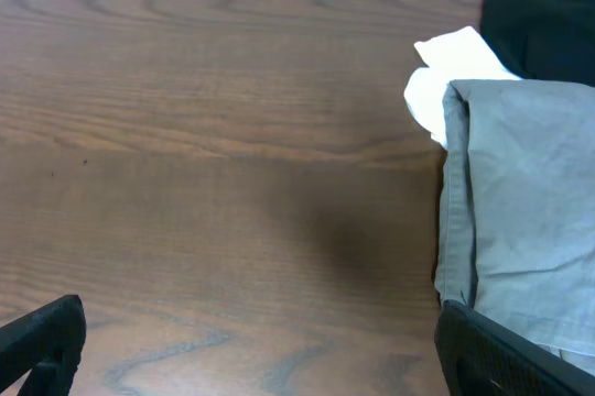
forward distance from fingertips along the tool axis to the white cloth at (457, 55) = 378 millimetres
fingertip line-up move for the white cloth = 230 millimetres right, 49 millimetres up
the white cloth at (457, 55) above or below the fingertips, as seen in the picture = above
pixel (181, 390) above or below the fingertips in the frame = below
